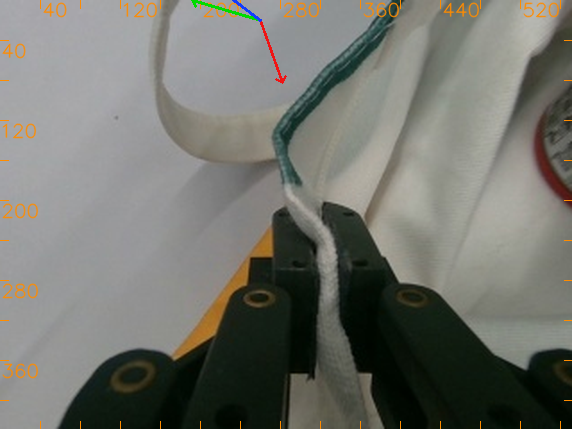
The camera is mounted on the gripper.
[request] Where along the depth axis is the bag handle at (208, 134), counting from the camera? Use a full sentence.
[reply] The z-distance from the camera to the bag handle at (208, 134) is 161 mm.
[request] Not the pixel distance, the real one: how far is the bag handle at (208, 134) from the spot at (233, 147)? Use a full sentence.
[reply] As the crow flies, the bag handle at (208, 134) to the spot at (233, 147) is 12 mm.
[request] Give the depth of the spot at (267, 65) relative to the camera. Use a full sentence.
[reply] Along the camera's viewing axis, the spot at (267, 65) is 188 mm out.
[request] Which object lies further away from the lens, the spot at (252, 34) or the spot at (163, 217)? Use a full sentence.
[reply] Of the spot at (252, 34) and the spot at (163, 217), the one sitting further away is the spot at (252, 34).
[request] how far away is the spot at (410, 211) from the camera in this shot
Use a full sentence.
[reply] The camera is separated from the spot at (410, 211) by 154 mm.
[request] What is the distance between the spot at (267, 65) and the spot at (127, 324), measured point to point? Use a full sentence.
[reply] The distance from the spot at (267, 65) to the spot at (127, 324) is 134 mm.
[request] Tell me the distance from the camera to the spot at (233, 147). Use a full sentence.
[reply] The spot at (233, 147) appears at a camera distance of 167 mm.
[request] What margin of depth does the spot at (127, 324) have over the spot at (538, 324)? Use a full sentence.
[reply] The difference in camera distance, the spot at (127, 324) minus the spot at (538, 324), is 25 mm.
